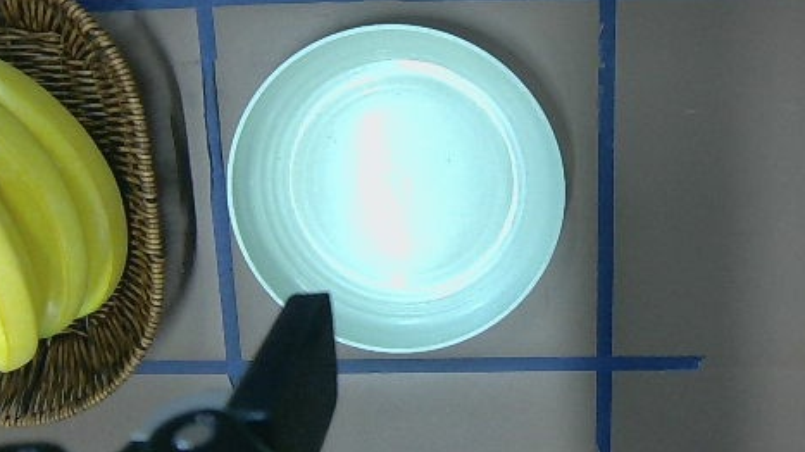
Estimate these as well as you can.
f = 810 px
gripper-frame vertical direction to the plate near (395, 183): Down
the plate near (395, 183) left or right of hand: Left
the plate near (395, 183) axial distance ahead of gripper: 32 centimetres
